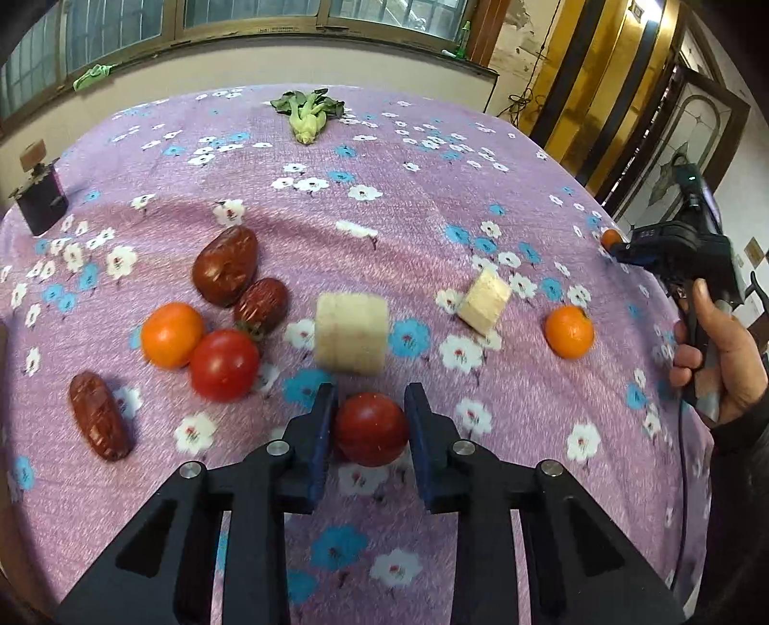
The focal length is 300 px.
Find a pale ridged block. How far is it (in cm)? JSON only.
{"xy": [352, 332], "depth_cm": 11.7}
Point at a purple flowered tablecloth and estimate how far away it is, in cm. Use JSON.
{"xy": [433, 202], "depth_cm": 23.5}
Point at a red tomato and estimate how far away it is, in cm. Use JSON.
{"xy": [370, 429], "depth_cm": 9.6}
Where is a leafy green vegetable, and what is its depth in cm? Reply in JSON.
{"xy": [306, 115], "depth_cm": 27.0}
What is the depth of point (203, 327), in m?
0.116
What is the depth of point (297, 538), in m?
0.090
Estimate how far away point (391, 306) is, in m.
0.163
